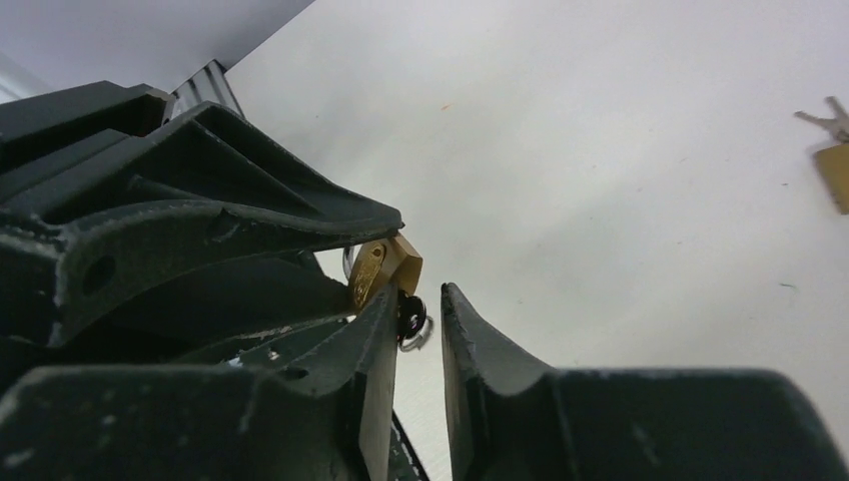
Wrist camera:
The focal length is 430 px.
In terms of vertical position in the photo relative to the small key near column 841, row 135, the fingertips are further down.
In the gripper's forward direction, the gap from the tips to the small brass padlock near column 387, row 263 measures 1.3 cm.
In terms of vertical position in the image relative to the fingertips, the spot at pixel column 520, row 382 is further down.
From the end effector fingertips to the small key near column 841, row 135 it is 38.2 cm.
